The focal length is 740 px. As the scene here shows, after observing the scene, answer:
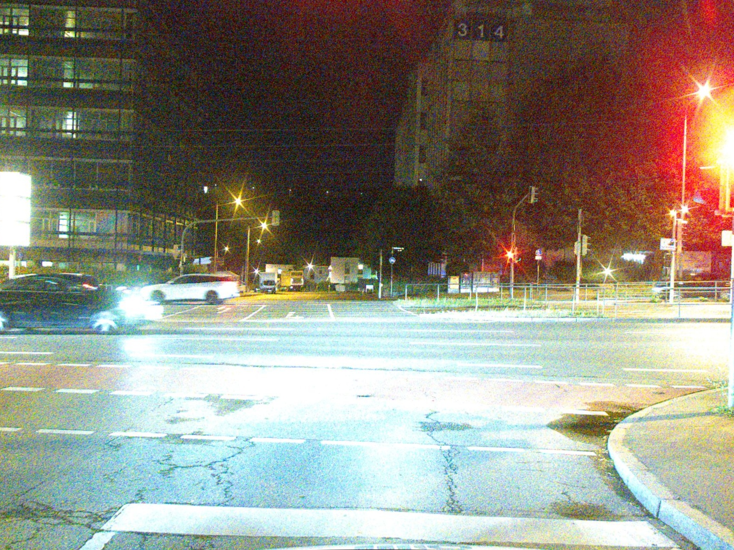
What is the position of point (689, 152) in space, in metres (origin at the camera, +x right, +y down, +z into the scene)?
(22.27, -8.09, 50.87)

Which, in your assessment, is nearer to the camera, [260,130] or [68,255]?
[260,130]

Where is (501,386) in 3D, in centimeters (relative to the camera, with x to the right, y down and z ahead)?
(194, 154, 1071)

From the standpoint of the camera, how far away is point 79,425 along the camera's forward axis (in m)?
7.41

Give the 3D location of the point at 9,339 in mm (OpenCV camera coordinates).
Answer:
(-8235, 1419, 17172)

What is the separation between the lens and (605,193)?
52.6 meters

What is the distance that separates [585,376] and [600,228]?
141ft

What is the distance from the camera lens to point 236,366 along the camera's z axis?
12.3 meters

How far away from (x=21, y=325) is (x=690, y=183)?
144ft

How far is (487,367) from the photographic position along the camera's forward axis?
13.0 meters

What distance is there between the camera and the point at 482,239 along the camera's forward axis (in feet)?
178

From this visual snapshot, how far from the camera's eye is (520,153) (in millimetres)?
56317

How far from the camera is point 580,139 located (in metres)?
53.2

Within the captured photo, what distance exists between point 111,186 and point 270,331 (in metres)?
43.2

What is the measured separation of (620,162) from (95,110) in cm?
4037

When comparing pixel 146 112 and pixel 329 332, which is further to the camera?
pixel 146 112

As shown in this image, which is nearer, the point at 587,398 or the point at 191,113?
the point at 587,398

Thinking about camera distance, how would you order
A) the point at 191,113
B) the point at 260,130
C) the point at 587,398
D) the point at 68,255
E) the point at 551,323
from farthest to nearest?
the point at 191,113 > the point at 68,255 > the point at 260,130 > the point at 551,323 > the point at 587,398

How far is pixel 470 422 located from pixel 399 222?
50078 mm

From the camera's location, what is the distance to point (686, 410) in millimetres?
8874

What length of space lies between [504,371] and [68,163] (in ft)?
178

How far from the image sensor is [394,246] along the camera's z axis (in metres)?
58.9

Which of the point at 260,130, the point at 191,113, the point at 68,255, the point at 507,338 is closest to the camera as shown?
the point at 507,338
